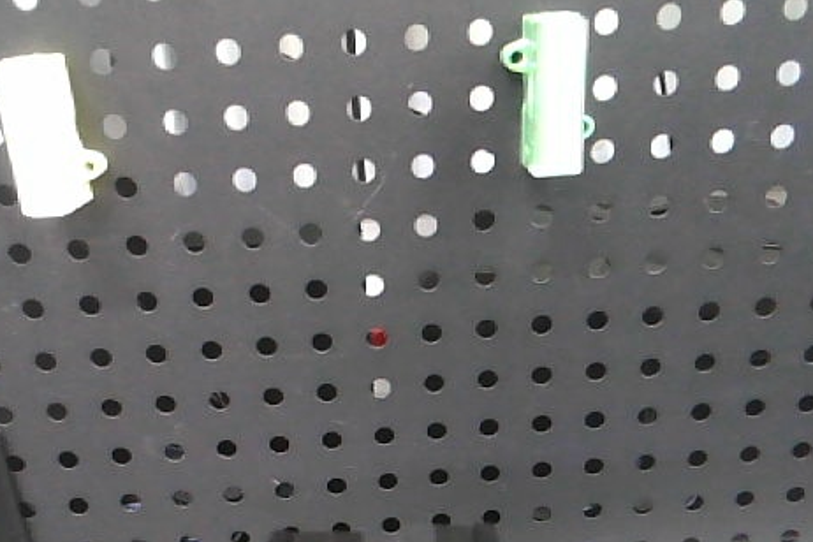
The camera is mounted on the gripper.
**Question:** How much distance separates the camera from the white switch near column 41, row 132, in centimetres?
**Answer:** Around 21.3 cm.

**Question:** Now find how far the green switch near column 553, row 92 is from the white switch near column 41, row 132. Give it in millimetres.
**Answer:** 126 mm or so.

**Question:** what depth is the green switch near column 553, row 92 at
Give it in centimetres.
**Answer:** It's roughly 21.3 cm from the lens.

